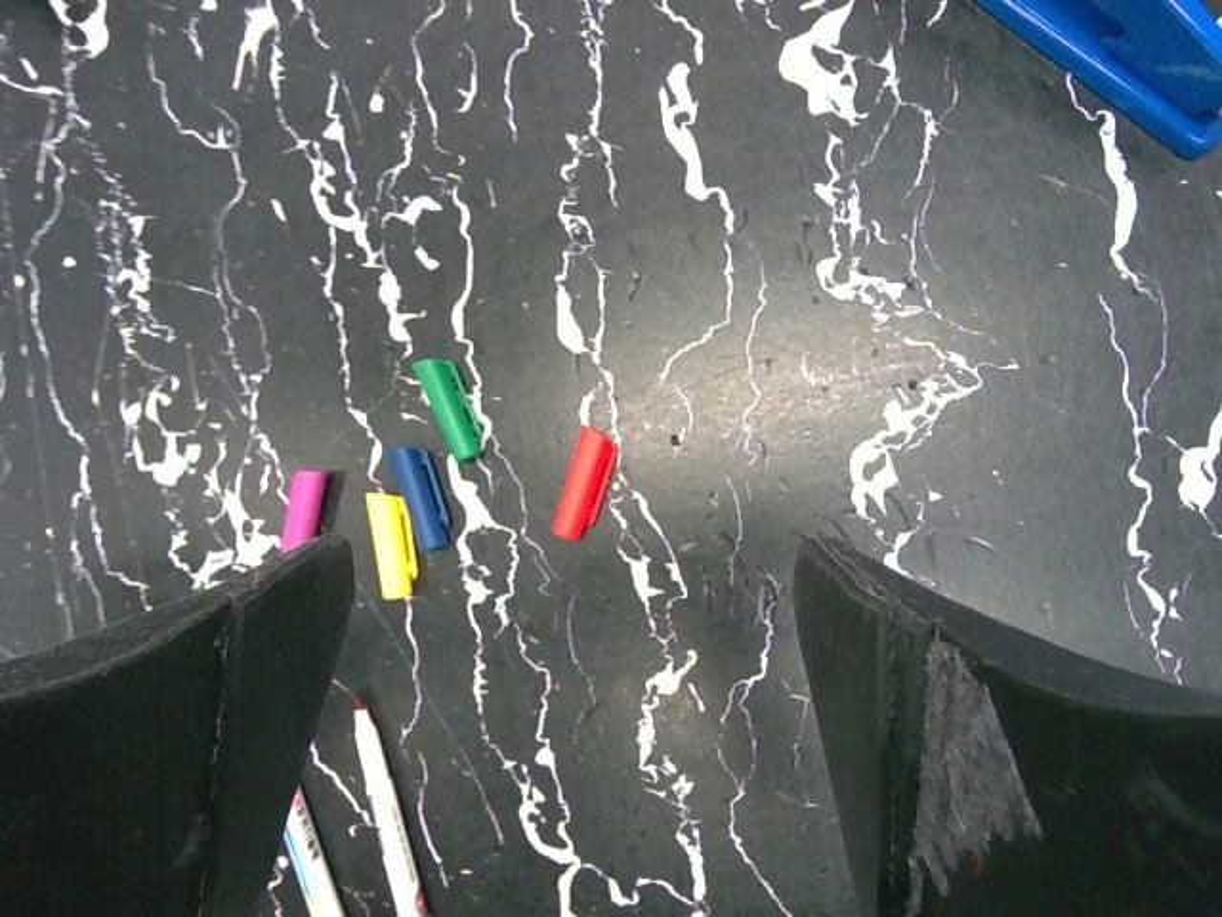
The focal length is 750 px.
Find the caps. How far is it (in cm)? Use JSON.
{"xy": [583, 484], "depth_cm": 27.5}
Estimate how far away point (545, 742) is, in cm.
28.8
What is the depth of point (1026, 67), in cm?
26.0
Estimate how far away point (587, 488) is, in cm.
27.6
